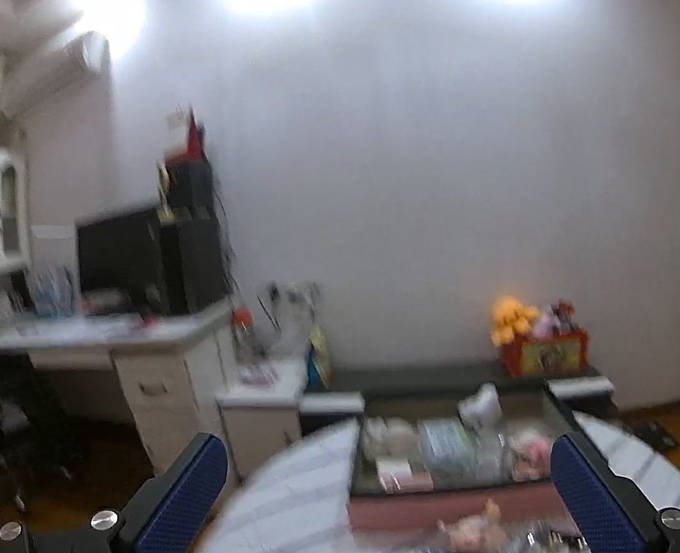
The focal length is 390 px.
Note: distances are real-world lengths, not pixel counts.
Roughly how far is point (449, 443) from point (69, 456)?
2047 mm

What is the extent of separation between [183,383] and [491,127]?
4.862 ft

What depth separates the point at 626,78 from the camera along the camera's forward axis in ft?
4.252

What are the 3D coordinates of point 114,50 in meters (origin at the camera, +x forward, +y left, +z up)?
(1.611, 1.249, 1.258)

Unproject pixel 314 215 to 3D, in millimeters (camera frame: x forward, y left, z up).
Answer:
(1571, 103, 248)

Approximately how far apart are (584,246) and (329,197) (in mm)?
1089

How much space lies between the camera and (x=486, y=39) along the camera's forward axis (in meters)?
1.383

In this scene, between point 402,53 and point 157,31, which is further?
point 157,31

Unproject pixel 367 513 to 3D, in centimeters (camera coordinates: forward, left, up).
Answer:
(33.4, -2.2, -23.1)

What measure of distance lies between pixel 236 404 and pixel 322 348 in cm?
39.8

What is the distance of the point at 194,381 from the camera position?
46.46 inches

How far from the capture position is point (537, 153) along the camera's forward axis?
4.645 feet

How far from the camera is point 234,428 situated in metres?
1.315

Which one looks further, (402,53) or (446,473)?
(402,53)

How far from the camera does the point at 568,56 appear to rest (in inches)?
52.50

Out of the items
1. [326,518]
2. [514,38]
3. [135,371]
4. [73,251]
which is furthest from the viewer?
[73,251]

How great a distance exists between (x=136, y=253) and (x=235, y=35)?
1.066 m

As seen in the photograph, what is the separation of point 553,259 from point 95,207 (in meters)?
2.183

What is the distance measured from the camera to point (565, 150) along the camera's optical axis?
1.394 m

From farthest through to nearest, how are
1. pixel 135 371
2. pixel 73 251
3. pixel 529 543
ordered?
pixel 73 251
pixel 135 371
pixel 529 543

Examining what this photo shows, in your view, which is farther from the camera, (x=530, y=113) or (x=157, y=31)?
(x=157, y=31)

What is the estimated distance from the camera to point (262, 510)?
1.244 feet

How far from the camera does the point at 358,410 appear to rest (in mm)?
1254
